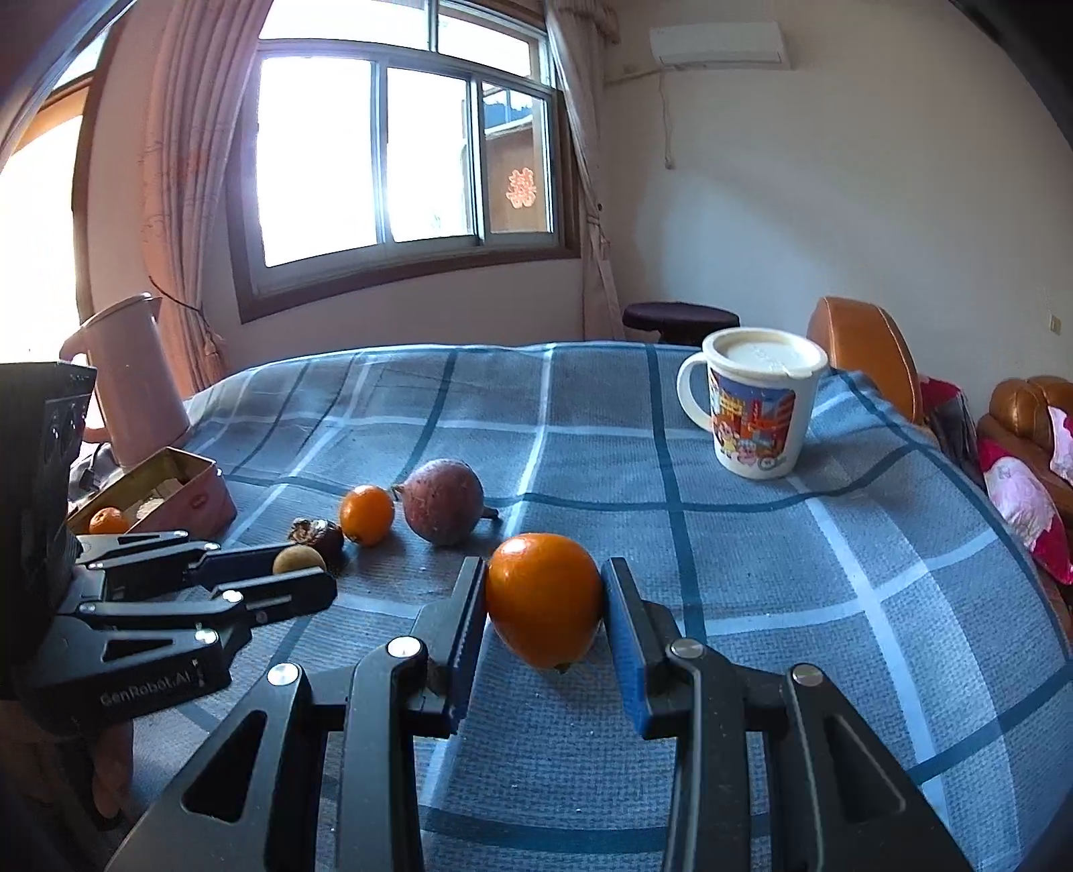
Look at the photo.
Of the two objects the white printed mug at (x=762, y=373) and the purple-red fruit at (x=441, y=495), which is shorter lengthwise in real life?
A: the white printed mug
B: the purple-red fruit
B
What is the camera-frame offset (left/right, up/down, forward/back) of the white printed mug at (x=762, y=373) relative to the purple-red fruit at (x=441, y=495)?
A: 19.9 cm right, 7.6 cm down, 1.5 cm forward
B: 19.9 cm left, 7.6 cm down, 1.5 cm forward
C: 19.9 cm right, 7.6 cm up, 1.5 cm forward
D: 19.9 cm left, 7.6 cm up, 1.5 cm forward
C
